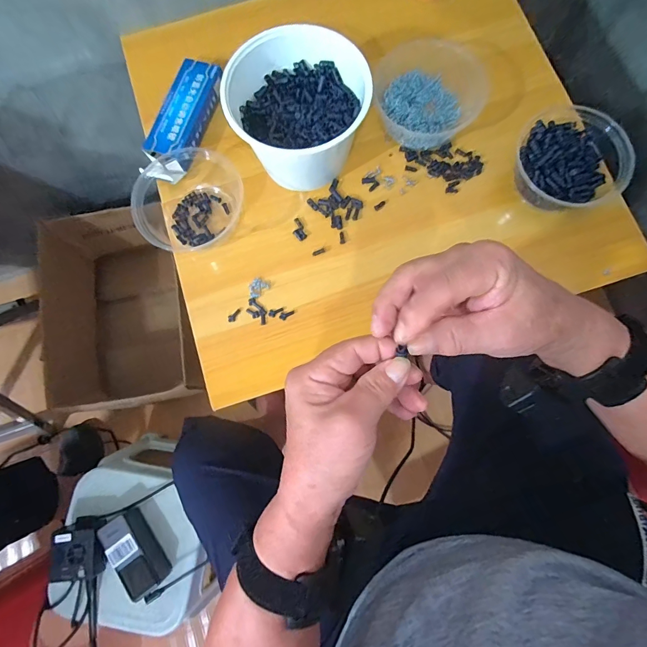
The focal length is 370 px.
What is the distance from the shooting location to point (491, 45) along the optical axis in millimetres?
543

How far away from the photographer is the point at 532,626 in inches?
9.79

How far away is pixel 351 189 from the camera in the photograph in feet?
1.659

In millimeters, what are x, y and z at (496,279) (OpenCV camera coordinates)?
(104, -27, 222)

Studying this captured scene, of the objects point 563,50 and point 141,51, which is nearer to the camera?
point 141,51

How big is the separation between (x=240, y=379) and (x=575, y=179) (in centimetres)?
47.5

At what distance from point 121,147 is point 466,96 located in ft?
2.130

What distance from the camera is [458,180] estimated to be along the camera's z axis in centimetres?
49.8

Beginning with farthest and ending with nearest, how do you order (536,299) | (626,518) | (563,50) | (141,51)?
(563,50) > (141,51) > (626,518) > (536,299)

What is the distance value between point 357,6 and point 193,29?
0.248m

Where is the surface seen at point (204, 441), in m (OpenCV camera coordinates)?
(-0.165, 0.163, 0.515)

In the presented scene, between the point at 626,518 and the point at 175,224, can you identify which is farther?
the point at 175,224

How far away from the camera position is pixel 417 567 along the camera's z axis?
339mm

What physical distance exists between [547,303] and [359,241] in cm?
29.3

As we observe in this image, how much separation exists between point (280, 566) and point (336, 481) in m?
0.067

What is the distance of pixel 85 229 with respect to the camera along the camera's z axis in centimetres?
89.3

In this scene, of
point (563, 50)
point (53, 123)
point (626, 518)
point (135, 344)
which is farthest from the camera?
point (135, 344)

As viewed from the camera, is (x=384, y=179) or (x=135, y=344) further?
(x=135, y=344)

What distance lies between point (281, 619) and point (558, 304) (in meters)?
0.263

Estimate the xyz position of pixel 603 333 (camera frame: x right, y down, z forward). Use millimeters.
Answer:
(187, 7, 248)

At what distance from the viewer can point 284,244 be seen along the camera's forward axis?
1.631ft

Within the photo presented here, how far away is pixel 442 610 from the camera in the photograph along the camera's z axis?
27.6 cm

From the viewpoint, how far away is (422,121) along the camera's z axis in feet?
1.655
